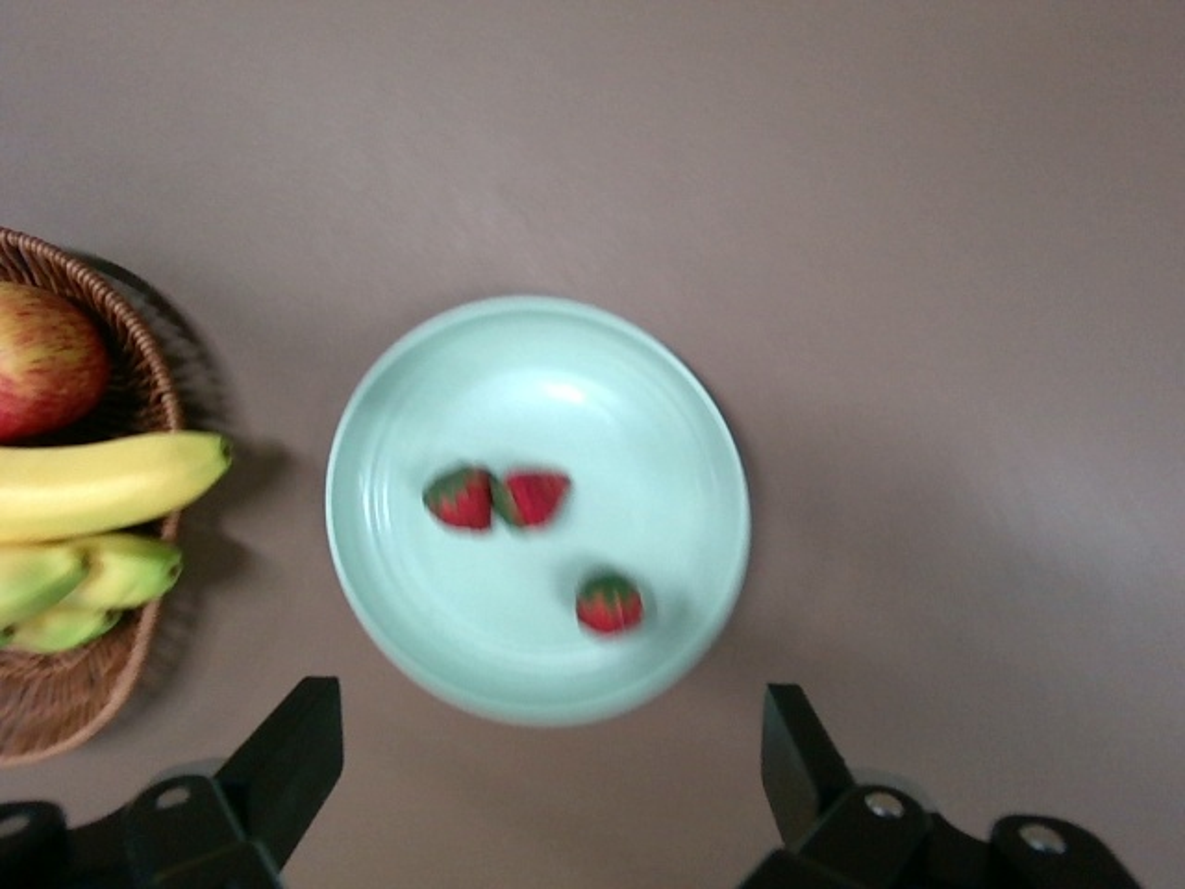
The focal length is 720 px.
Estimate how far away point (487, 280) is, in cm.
34.3
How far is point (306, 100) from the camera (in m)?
0.34
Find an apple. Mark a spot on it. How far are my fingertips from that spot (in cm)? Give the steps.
Where the fingertips would meet: at (553, 723), depth ~ 16.4 cm
Apple: at (41, 358), depth ~ 30.5 cm
Forward = object depth - fingertip depth = 30.5 - 16.4 = 14.1 cm
Right of the fingertips ~ -22.9 cm
Down from the fingertips ~ -10.3 cm
Total distance = sqrt(forward**2 + right**2 + down**2) = sqrt(14.1**2 + (-22.9)**2 + (-10.3)**2) = 28.8 cm
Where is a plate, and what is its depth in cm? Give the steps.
Position in the image: (537, 362)
Opposite edges: (538, 297), (538, 725)
Apparent size = 725 - 297 = 428 px
Physical size ~ 20.1 cm
Depth = focal length * physical size / apparent size = 720 * 20.1 / 428 = 33.8 cm
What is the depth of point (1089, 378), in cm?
31.8
